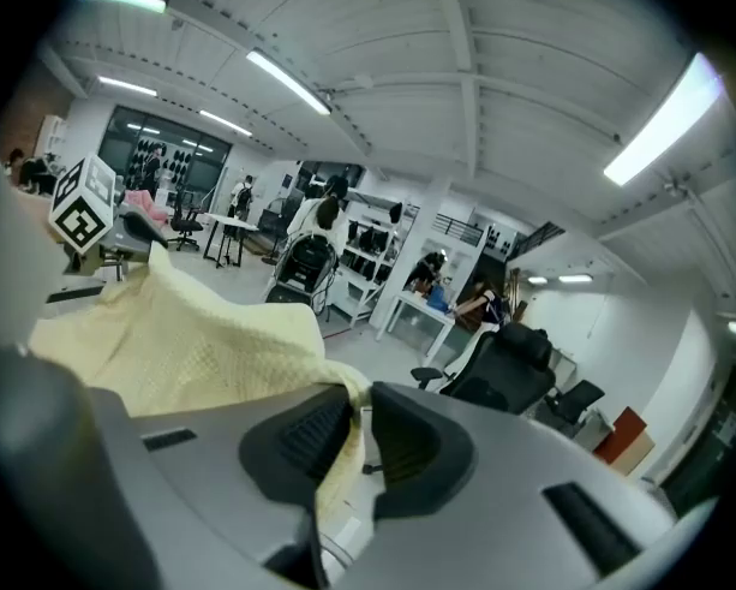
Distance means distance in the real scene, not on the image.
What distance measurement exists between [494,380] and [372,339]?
175.4 cm

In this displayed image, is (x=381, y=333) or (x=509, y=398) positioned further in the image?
(x=381, y=333)

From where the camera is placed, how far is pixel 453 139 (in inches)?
69.74

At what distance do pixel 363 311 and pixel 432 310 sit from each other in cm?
112.4

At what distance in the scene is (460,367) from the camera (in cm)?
213.9

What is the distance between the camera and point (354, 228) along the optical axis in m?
2.50

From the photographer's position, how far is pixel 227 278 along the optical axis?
7.500 ft

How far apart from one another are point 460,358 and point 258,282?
10.424 feet

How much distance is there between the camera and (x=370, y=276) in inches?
95.91

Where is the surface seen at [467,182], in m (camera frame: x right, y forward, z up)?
(1.460, 2.192, 1.651)

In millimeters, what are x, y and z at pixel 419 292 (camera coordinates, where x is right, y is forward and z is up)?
(749, 2564, 34)

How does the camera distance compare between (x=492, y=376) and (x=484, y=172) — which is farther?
(x=484, y=172)

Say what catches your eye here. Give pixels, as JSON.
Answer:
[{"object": "cloth", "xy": [185, 345]}]

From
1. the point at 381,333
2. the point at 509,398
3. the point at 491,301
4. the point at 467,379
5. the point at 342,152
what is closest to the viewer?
the point at 509,398

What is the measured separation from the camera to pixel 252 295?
2.22m

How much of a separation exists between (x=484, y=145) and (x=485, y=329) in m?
2.29

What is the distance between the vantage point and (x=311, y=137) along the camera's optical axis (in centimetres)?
302.9

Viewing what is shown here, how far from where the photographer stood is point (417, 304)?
219.7 centimetres
